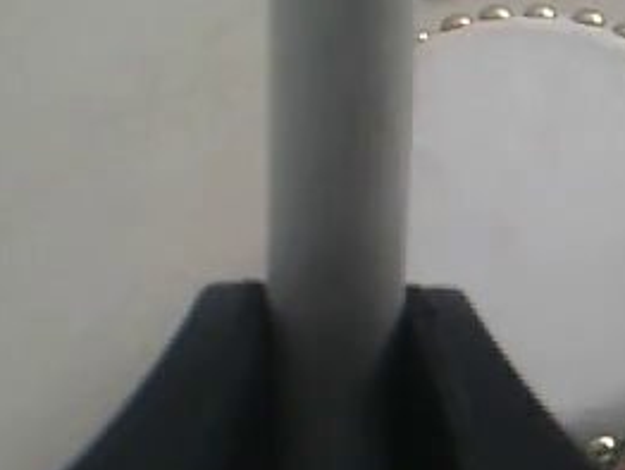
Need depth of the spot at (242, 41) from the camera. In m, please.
0.453

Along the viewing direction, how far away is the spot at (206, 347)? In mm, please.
102

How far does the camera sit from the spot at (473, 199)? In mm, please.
287

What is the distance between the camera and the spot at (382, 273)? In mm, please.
105

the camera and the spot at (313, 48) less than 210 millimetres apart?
Yes.

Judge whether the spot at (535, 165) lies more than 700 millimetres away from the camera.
No.

